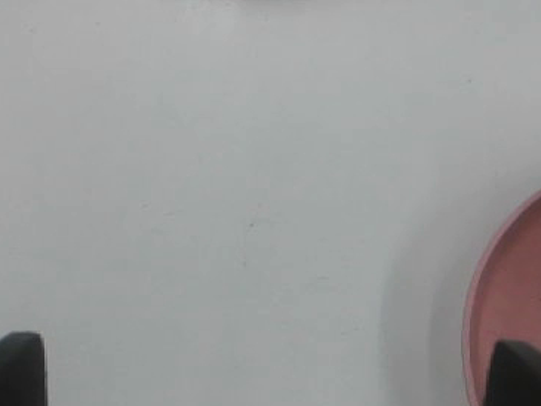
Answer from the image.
closest to lens, the point at (154, 54) or the point at (337, 267): point at (337, 267)
the point at (412, 369) depth (metres): 0.349
the point at (240, 215) to the point at (154, 54) dist (metres): 0.120
depth to the point at (518, 239) (metres): 0.359
the point at (240, 215) camera range (metres): 0.389
